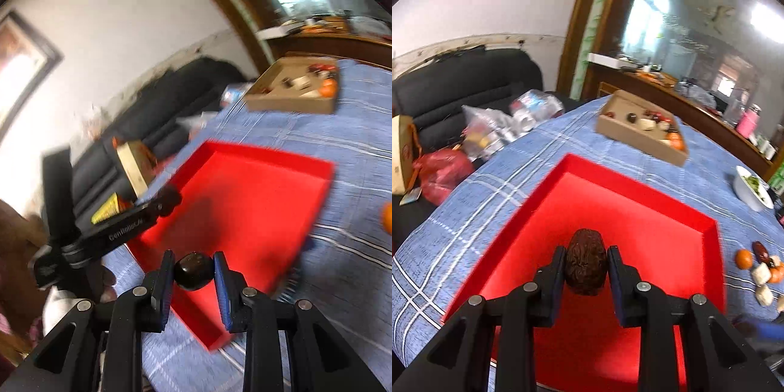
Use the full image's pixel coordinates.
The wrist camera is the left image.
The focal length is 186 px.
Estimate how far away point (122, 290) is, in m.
0.25
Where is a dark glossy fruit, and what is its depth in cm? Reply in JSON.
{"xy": [193, 271], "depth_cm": 10.9}
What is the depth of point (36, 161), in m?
1.02
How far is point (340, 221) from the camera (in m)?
0.15
